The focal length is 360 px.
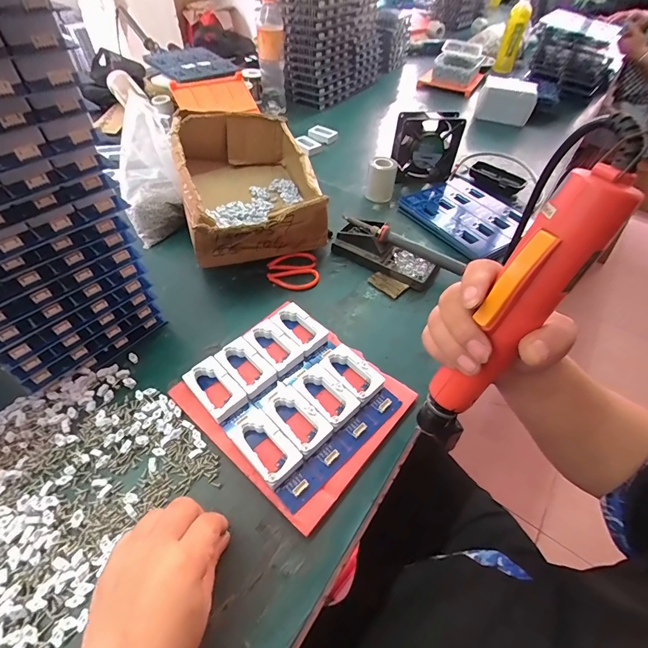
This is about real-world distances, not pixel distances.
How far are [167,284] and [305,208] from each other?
0.741 feet

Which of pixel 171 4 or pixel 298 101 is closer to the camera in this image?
pixel 298 101

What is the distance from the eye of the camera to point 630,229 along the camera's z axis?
1.443 metres

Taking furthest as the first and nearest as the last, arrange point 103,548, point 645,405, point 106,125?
point 645,405 > point 106,125 > point 103,548

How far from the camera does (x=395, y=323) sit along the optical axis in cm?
48.6

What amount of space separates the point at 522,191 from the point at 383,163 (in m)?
0.270

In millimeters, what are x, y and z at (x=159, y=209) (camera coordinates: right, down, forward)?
(-260, -181, 565)

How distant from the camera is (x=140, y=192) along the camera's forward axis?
0.561 m

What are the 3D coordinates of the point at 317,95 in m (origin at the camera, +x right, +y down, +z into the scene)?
(-0.018, -0.605, 0.947)

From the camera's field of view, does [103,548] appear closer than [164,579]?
No

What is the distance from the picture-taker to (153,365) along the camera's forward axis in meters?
0.431

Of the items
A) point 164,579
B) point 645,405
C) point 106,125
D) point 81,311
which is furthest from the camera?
point 645,405

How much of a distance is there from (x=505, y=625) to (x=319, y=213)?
47.7 cm

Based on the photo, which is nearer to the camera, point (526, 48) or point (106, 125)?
point (106, 125)

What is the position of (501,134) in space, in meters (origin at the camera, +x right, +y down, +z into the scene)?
(0.456, -0.488, 0.921)

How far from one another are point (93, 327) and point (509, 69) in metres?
1.556

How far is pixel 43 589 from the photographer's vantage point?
0.287 m

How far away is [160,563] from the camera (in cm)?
24.3

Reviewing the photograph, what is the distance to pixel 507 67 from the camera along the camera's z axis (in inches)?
49.89

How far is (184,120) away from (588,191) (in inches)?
22.98

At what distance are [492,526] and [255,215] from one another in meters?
0.587

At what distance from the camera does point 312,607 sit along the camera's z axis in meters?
0.293

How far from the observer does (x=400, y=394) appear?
0.406 m
